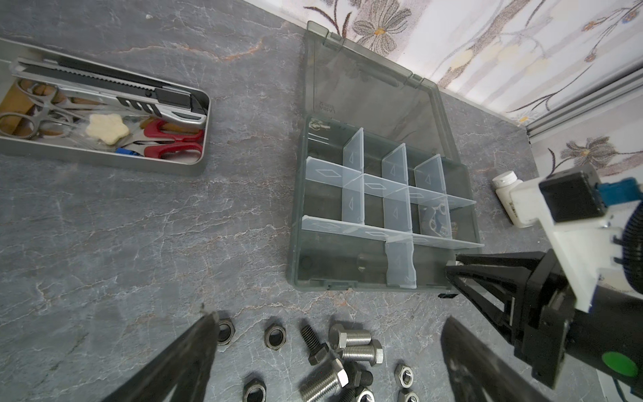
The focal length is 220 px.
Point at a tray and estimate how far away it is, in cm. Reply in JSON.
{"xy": [194, 166], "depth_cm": 23.1}
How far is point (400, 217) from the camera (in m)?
0.306
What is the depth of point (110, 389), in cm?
18.3
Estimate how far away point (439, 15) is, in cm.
41.7
